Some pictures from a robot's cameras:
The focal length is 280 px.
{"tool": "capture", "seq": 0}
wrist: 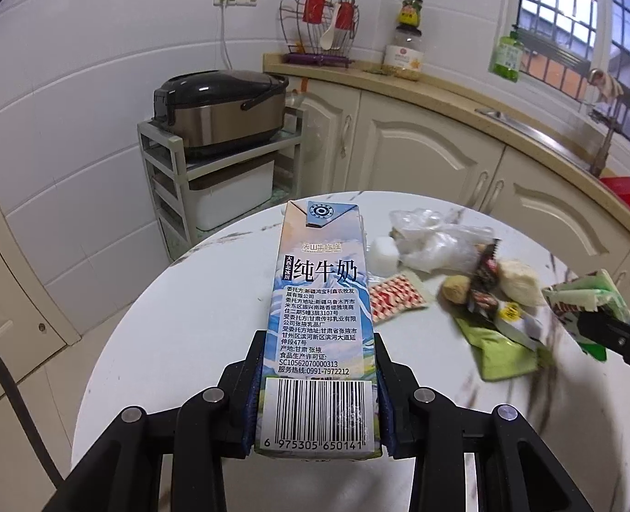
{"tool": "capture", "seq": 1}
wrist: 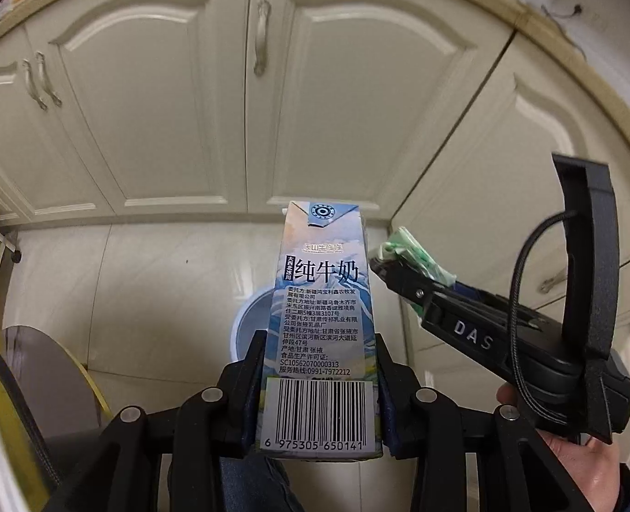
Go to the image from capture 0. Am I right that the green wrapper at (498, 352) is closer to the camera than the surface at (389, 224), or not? yes
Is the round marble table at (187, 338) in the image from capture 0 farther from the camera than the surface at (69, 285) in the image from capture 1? no
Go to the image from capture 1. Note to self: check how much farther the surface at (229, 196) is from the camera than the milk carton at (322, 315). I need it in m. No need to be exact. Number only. 0.67
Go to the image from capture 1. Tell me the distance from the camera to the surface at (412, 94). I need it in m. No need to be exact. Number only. 0.49
